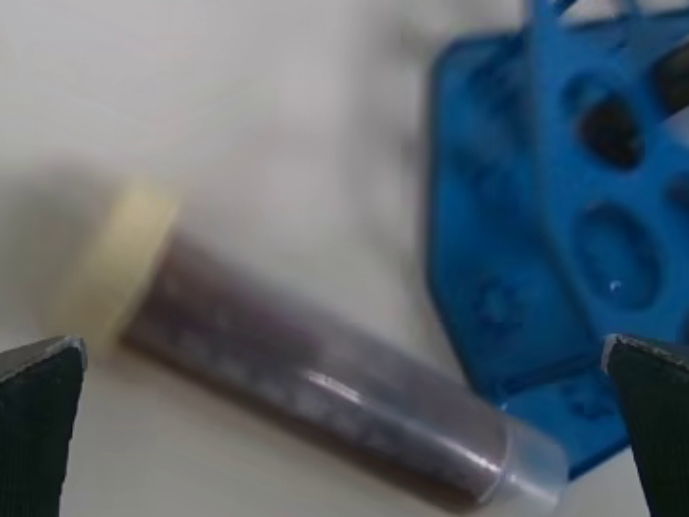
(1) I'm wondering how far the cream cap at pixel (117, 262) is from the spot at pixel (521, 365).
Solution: 10.9 cm
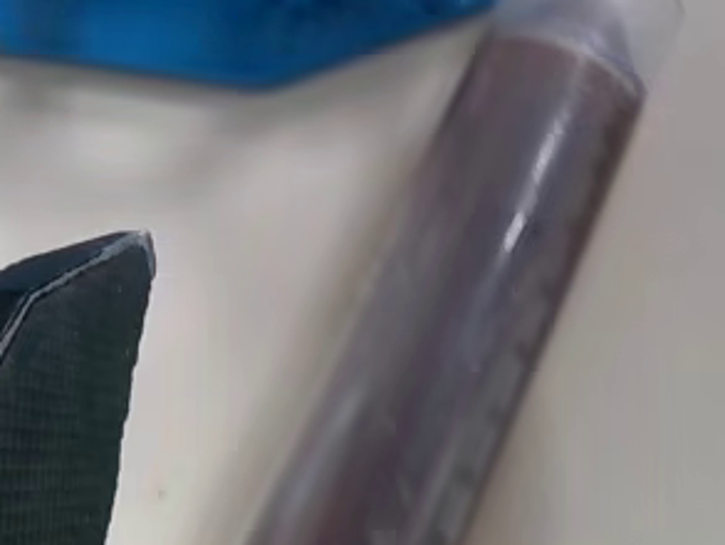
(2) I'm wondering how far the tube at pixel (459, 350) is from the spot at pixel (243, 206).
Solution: 4.9 cm
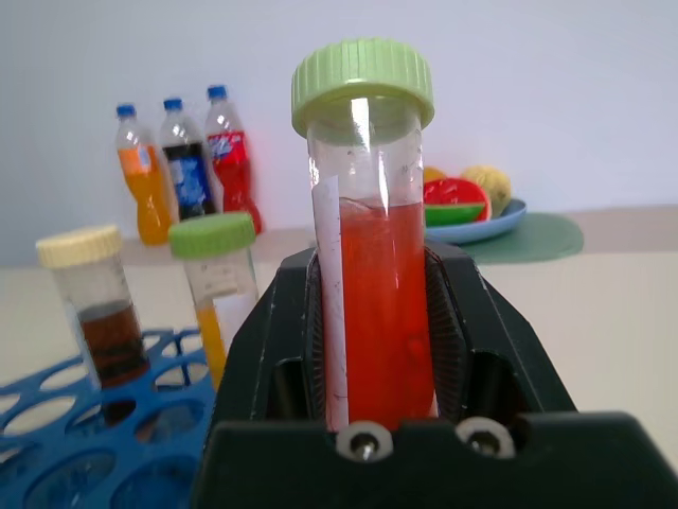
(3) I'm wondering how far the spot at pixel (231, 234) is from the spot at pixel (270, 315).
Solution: 9.7 cm
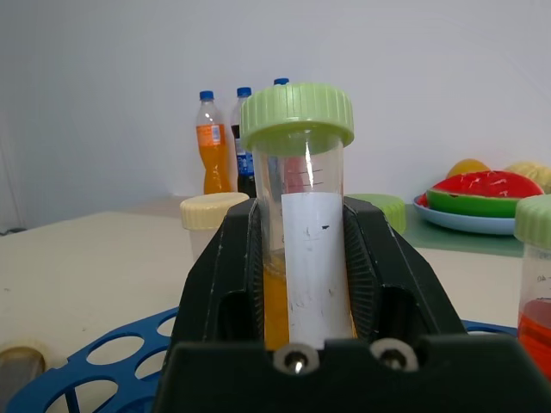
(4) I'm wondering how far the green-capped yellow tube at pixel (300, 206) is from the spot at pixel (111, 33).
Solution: 101.4 cm
